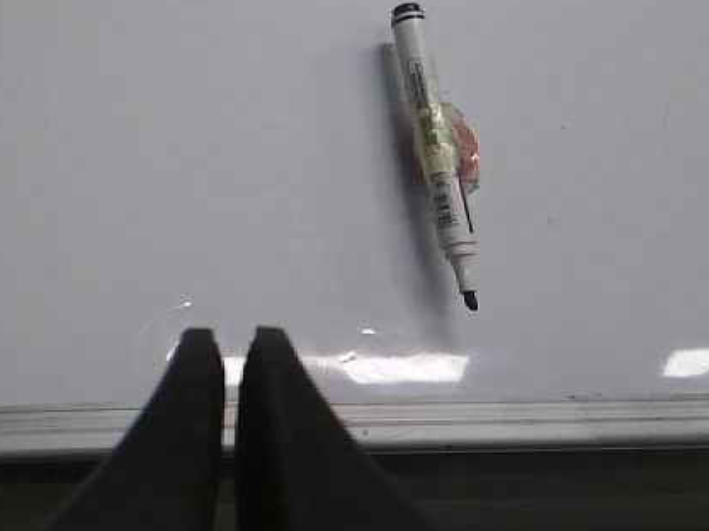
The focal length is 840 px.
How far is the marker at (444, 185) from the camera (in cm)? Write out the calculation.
Actual span ≈ 13.6 cm
Endpoints: (404, 3), (472, 309)
Span in the image = √((472 - 404)² + (309 - 3)²) = 313 px
Distance from the camera = focal length × actual span / span in the image = 840 × 13.6 / 313 = 36.5 cm
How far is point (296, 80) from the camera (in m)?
0.384
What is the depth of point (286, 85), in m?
0.383
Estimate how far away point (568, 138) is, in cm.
38.8
